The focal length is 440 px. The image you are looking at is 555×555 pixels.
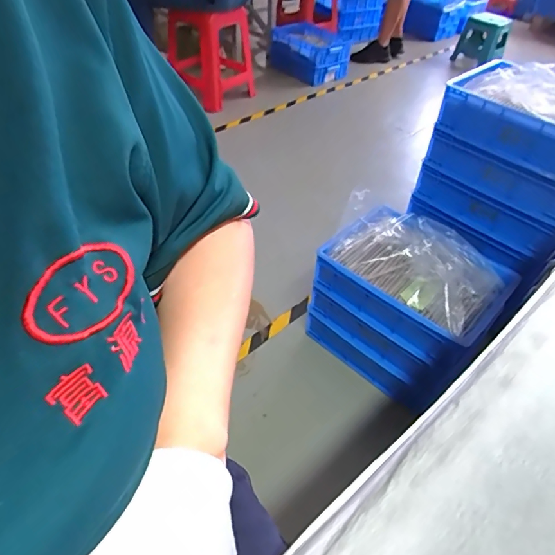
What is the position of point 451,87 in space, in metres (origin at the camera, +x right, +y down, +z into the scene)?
(0.414, -0.453, 1.042)

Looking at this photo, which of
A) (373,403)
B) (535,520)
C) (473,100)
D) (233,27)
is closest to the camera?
(535,520)

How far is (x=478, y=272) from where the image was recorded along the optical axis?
3.294 feet

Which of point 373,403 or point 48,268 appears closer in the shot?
point 48,268

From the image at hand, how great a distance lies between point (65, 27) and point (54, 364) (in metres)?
0.127

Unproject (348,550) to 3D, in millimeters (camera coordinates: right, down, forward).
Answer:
(37, 142, 227)

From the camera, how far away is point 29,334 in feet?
0.490

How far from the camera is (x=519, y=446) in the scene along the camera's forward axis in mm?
273

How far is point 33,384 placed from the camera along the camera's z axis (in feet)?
0.490

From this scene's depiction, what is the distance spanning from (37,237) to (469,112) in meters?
1.096

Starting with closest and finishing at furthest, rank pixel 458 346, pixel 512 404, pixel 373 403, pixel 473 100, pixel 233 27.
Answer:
pixel 512 404 < pixel 458 346 < pixel 473 100 < pixel 373 403 < pixel 233 27

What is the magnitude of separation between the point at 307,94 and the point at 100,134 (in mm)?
2432

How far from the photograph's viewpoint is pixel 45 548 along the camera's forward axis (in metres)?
0.148

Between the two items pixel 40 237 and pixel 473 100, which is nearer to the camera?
pixel 40 237

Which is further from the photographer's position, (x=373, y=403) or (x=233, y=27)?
(x=233, y=27)

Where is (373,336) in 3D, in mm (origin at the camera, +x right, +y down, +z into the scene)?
(232, 142, 1057)

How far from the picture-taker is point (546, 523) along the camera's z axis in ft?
0.800

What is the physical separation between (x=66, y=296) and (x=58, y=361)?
0.023m

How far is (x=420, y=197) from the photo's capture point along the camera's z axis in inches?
49.38

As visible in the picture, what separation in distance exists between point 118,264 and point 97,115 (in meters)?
0.060

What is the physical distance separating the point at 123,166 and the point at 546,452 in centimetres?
29.1

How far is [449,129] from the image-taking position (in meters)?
1.073

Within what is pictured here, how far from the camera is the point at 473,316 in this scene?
3.159 ft
